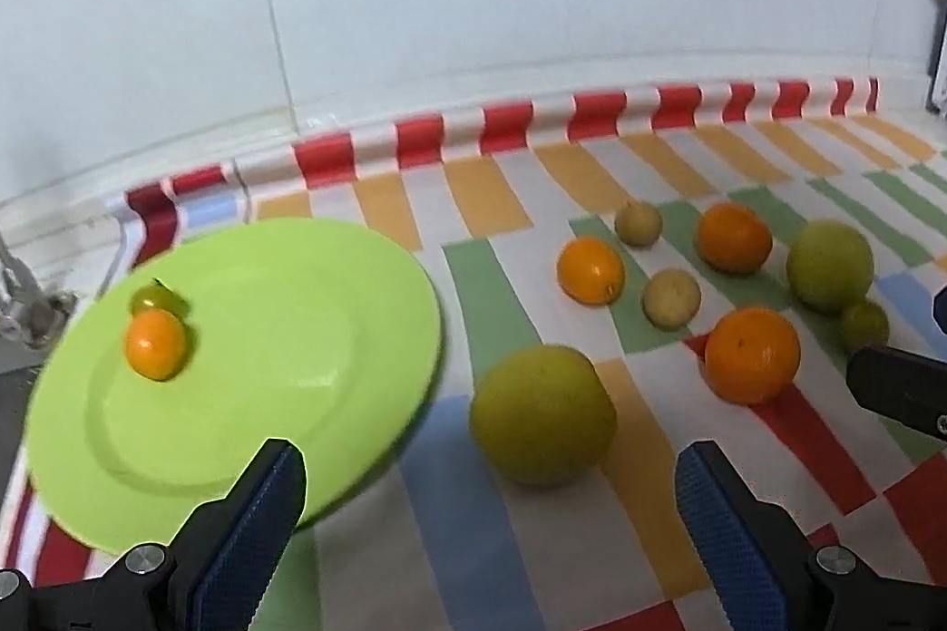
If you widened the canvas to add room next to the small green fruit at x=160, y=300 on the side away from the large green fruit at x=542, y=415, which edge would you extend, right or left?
left

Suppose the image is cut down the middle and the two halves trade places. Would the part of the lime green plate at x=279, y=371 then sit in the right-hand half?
yes

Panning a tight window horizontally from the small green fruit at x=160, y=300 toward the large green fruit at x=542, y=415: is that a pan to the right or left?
right

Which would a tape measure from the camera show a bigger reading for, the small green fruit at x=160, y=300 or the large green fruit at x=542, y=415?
the small green fruit

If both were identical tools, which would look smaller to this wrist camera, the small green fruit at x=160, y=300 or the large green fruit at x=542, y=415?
the small green fruit

